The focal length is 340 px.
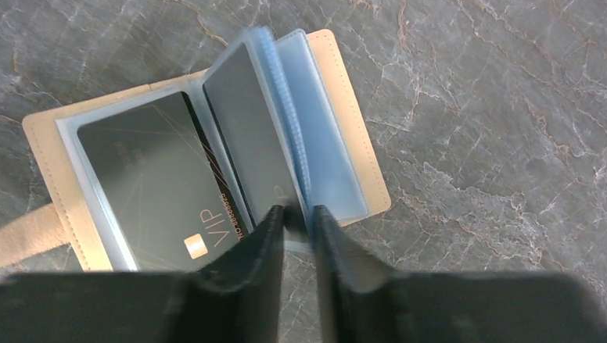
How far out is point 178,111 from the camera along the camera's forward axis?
0.168 m

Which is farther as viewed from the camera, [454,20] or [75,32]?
[454,20]

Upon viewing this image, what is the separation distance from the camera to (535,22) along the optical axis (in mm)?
205

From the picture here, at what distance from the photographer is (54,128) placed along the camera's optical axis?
0.157 metres

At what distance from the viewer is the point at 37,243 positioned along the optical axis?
0.165 m

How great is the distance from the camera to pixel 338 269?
0.077 metres

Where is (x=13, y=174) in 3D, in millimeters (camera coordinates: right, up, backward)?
(-148, -2, -170)

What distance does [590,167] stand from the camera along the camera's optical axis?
21.1cm

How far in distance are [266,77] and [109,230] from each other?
0.354 feet

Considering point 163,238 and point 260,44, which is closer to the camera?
point 260,44

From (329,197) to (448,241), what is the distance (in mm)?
99

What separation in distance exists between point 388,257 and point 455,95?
103 mm

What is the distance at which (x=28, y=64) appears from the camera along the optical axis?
0.559ft

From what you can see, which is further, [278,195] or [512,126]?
[512,126]

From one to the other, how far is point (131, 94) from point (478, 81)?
194 mm

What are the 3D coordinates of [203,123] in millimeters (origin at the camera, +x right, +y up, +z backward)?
(-51, 24, -172)

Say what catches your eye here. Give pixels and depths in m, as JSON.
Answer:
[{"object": "pocket leaf", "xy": [289, 125], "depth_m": 0.127}, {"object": "credit cards", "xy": [156, 187], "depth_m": 0.164}]

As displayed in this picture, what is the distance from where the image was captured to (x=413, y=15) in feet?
0.641
